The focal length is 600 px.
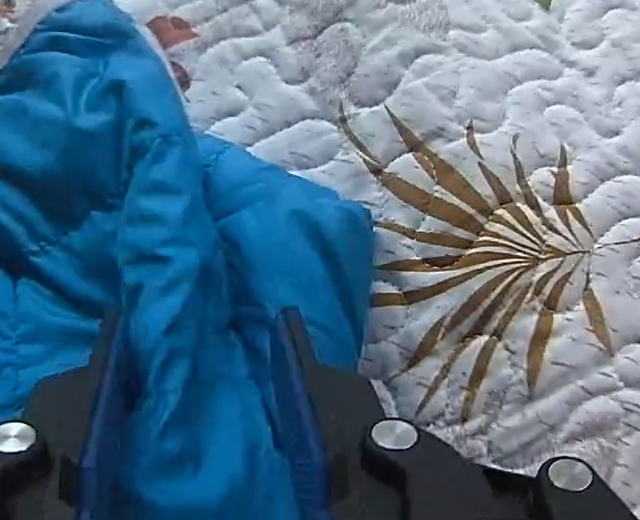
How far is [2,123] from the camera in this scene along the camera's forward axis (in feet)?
0.530

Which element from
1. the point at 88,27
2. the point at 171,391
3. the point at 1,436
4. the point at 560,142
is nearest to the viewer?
the point at 1,436

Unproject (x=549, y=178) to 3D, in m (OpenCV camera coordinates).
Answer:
(0.077, -0.024, 0.185)

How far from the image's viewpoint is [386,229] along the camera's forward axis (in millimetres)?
189

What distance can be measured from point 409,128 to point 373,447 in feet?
0.450

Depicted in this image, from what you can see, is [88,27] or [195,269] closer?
[195,269]

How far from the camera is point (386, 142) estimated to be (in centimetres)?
19.9

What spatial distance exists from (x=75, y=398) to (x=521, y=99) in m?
0.177

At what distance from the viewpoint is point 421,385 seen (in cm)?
17.0

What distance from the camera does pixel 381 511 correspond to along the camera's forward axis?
7.5 centimetres

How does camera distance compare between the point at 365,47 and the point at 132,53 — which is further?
the point at 365,47

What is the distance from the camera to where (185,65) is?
0.226 meters

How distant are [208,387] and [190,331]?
0.013 metres

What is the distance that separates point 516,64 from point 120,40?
144 millimetres

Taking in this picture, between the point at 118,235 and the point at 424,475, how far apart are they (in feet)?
0.336

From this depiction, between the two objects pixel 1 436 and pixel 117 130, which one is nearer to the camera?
pixel 1 436

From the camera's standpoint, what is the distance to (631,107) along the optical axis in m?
0.198

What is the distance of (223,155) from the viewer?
0.554ft

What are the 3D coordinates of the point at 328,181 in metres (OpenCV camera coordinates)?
(0.003, -0.026, 0.200)

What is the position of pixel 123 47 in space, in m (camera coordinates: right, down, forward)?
(-0.058, -0.064, 0.163)

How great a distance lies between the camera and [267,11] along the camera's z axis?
0.229 meters

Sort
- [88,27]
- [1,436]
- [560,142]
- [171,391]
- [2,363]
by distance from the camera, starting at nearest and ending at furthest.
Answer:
[1,436], [171,391], [2,363], [88,27], [560,142]

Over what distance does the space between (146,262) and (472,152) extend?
4.36 inches
